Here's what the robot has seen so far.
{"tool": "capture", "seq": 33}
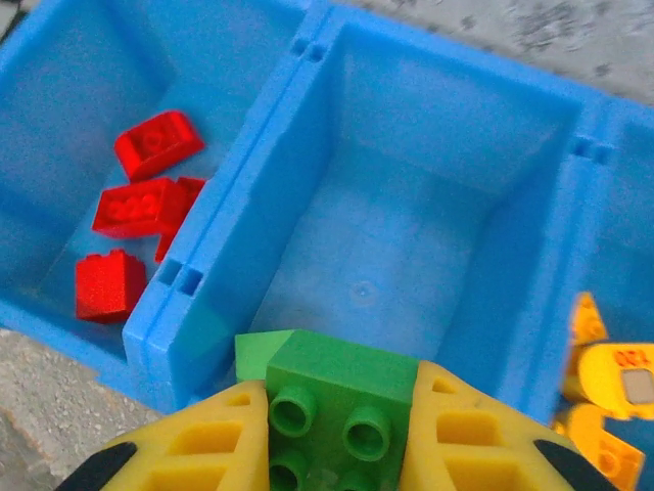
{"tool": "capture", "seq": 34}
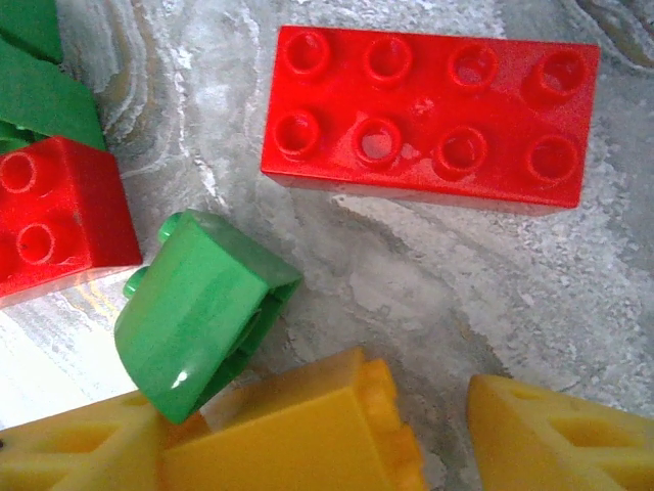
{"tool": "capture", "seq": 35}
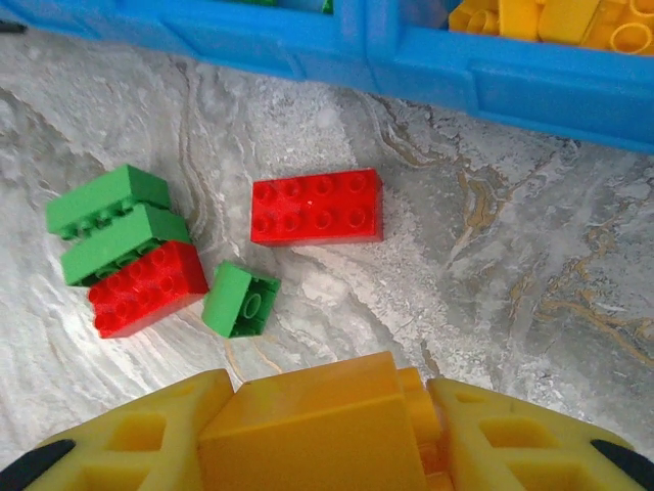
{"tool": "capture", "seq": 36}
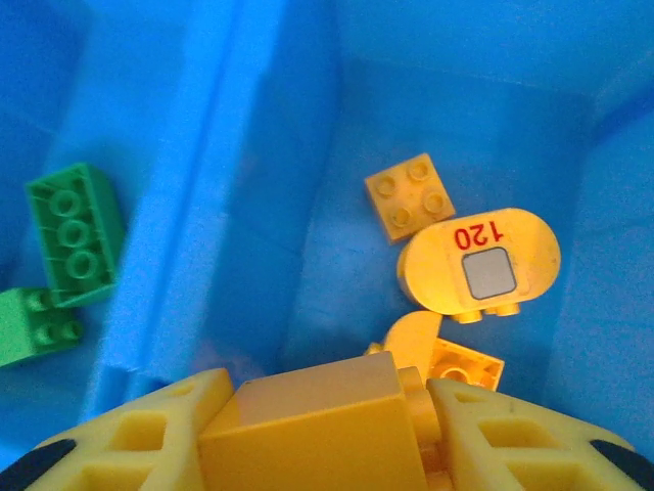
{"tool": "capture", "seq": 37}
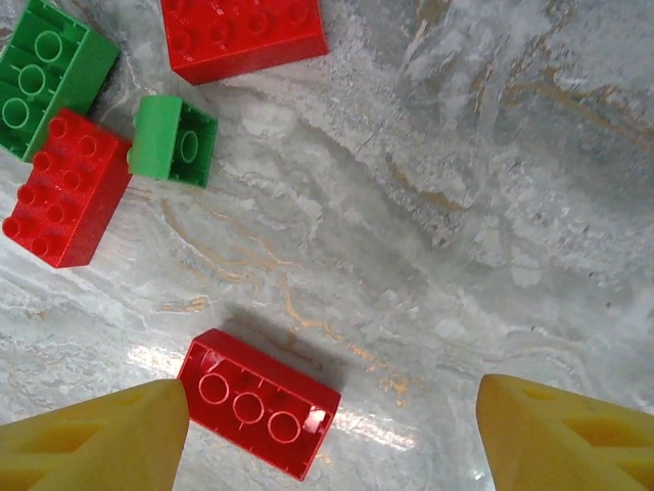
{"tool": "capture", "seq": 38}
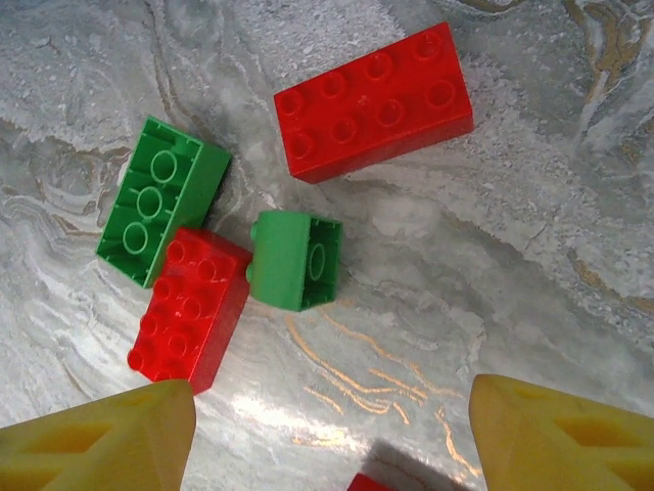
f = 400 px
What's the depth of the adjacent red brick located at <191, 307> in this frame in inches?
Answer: 6.1 in
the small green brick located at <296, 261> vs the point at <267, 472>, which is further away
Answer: the point at <267, 472>
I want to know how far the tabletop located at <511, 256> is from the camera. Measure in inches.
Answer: 5.2 in
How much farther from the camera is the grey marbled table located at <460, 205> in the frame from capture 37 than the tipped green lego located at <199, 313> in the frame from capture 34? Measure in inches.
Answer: 3.5 in
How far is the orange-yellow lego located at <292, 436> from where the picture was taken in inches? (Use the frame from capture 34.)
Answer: 2.7 in
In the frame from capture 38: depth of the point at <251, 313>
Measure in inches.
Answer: 6.6 in
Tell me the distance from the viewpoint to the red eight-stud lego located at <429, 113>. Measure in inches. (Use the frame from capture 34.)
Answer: 3.1 in
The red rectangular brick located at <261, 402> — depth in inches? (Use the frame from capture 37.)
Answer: 6.2 in
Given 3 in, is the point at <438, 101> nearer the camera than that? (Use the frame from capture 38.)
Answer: no
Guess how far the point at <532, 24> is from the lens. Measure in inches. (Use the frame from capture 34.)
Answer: 3.7 in
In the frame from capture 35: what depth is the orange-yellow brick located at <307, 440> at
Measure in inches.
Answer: 2.7 in
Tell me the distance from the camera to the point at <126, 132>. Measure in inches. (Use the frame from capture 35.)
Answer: 10.5 in
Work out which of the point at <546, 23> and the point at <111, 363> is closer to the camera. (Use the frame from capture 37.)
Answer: the point at <546, 23>
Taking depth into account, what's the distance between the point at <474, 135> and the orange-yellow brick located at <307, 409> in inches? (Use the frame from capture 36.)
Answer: 6.9 in
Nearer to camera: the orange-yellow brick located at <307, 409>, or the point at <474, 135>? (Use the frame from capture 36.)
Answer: the orange-yellow brick located at <307, 409>
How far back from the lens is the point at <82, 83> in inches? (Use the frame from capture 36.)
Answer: 8.8 in
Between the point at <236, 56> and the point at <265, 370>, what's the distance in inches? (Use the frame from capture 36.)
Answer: 4.7 in
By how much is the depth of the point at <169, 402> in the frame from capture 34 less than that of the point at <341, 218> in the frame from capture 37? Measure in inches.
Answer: 3.9 in
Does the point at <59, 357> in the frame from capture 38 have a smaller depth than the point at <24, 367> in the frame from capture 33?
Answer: yes
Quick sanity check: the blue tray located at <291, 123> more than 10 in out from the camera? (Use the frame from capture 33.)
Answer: no
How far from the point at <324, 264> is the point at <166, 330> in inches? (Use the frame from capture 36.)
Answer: 4.5 in
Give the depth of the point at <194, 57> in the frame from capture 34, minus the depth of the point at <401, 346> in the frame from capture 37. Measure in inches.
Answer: -2.5 in
